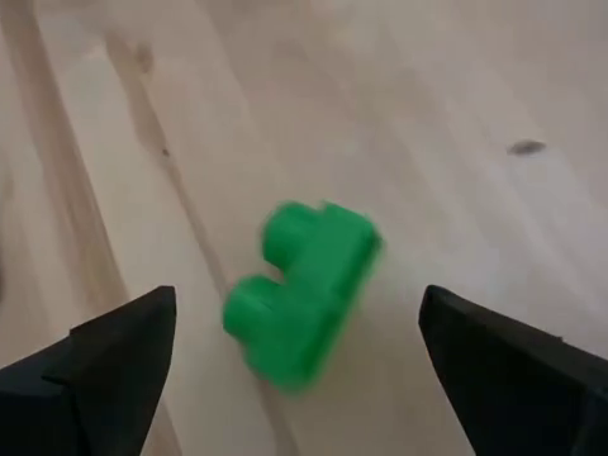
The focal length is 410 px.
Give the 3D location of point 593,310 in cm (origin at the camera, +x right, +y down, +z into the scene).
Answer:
(9.7, 2.8, 14.8)

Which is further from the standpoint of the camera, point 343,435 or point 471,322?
point 343,435

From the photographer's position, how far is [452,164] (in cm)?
16.6

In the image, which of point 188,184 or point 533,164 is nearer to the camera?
point 533,164

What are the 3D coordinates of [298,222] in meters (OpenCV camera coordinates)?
(-0.002, -0.002, 0.146)

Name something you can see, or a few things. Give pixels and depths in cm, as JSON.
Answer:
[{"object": "bright green two-stud block", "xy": [304, 291], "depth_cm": 13.3}]

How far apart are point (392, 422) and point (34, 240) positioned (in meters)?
0.191

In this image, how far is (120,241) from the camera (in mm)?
190

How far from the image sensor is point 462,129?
168mm

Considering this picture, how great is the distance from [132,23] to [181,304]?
0.516 feet

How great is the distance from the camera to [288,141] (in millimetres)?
182

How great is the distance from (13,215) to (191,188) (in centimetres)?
10.9

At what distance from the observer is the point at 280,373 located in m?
0.130

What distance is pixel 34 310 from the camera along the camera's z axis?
192 millimetres

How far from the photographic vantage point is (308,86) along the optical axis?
18.6 cm

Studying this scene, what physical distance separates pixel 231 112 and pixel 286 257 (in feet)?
0.277

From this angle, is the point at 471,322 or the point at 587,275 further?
the point at 587,275

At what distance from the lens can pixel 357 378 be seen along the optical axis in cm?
15.7
